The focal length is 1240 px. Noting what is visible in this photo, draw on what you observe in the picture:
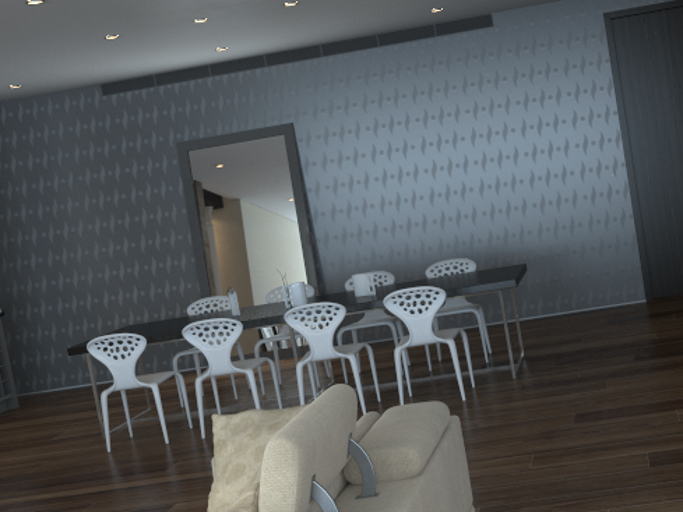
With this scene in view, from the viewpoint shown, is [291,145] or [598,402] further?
[291,145]

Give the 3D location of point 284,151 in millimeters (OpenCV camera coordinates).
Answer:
(-555, -1034, 12453)

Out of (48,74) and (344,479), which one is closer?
(344,479)

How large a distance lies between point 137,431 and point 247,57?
4.41m

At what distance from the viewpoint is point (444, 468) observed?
4.43m

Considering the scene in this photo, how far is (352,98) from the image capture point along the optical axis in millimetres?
12300

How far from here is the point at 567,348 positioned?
32.4 ft

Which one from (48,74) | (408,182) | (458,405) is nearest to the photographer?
(458,405)

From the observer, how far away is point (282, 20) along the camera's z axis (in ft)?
33.8

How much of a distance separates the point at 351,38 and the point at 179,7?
355 cm

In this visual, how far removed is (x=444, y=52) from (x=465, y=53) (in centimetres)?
21

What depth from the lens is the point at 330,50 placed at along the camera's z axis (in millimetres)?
12306

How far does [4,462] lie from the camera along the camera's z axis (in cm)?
936

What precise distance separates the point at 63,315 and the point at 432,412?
913cm

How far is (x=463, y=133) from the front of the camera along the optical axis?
39.7 ft

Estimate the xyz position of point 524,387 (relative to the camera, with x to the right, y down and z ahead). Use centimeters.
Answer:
(127, 91, 851)

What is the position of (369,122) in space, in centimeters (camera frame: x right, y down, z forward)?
(28, -132, 1229)

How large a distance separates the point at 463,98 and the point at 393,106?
0.69 m

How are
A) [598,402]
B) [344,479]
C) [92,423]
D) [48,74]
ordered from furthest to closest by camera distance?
[48,74] → [92,423] → [598,402] → [344,479]

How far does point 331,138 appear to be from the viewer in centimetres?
1238

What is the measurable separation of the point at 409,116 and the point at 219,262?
7.87ft

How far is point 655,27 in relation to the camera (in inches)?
461
